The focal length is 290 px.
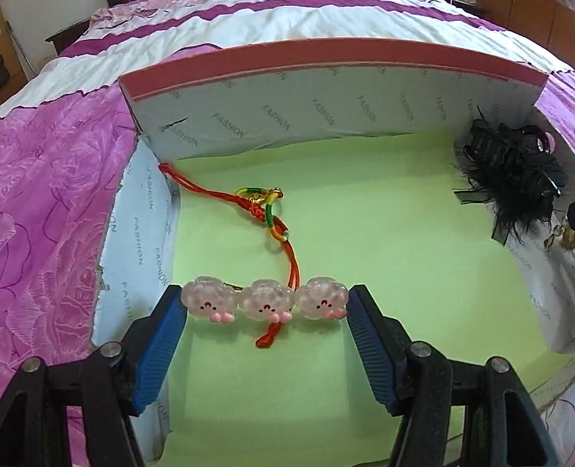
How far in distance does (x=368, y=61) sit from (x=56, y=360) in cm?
22.1

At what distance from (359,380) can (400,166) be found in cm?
13.2

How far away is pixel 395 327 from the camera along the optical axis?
0.293 feet

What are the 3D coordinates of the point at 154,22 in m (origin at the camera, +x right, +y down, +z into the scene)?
(-0.353, -0.581, 0.584)

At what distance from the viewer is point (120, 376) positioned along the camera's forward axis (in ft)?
0.208

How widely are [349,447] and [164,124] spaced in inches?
6.90

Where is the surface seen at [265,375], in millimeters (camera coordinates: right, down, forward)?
(-8, 60, 113)

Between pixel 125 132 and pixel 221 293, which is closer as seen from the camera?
pixel 221 293

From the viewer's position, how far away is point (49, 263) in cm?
13.6

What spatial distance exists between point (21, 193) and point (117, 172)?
97 mm

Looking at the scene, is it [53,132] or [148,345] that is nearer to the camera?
[148,345]

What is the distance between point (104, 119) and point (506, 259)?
0.318 m

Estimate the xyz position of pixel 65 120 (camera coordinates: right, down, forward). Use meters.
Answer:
(-0.260, -0.132, 0.251)

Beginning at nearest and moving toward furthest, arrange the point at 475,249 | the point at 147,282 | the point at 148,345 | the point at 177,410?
1. the point at 148,345
2. the point at 177,410
3. the point at 147,282
4. the point at 475,249

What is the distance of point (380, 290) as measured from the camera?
0.441 feet

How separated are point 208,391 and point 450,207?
16.5 centimetres

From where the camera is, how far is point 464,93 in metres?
0.141

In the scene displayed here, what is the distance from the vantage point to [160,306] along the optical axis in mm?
95

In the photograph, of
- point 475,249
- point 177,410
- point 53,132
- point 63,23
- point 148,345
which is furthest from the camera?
point 63,23

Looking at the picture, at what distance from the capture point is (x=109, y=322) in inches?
3.45

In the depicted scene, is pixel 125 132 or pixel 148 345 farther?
pixel 125 132

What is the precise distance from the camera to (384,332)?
8.6 centimetres

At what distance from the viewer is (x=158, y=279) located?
13.5 cm
